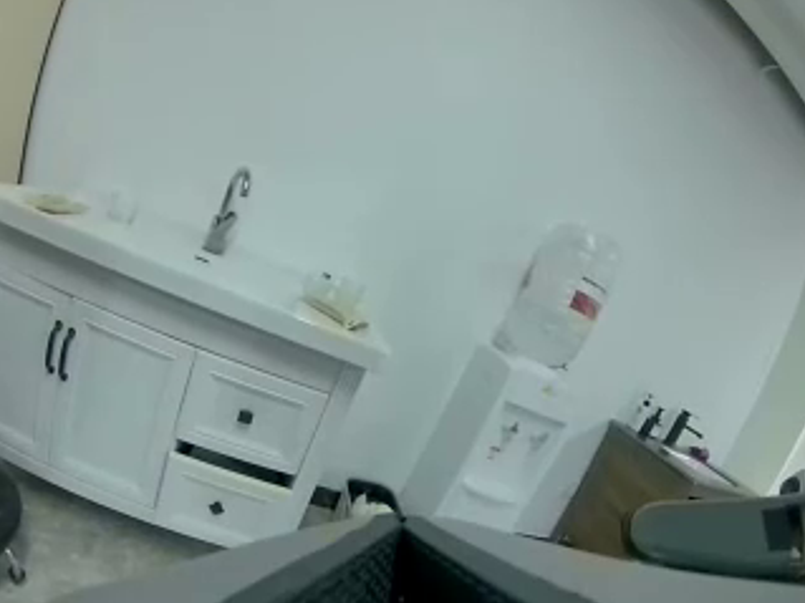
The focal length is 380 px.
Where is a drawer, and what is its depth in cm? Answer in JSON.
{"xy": [248, 415], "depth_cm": 76.3}
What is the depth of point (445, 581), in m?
0.08
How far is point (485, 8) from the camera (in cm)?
102.5
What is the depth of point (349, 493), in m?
1.22
